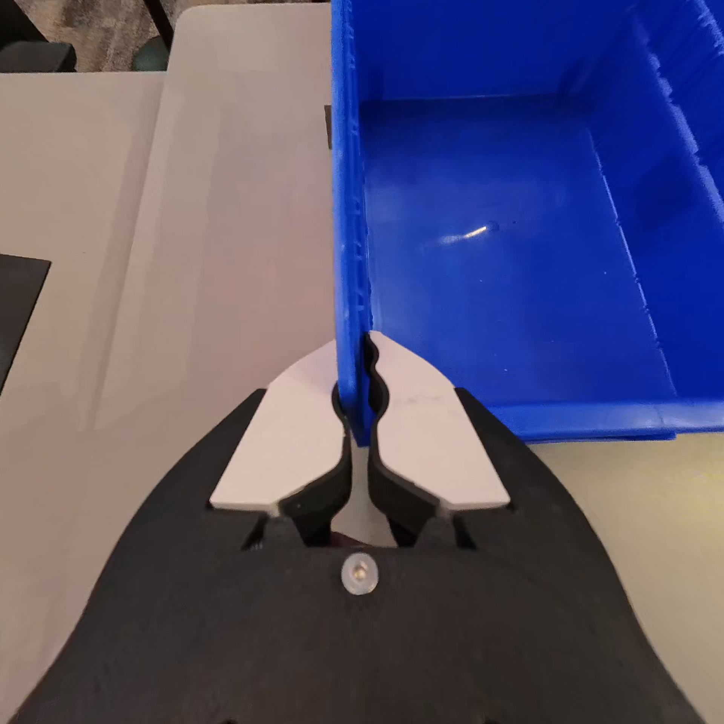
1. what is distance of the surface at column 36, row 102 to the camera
12.5 inches
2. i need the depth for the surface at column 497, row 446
3.0 inches
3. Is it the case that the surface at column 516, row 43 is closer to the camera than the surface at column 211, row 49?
Yes
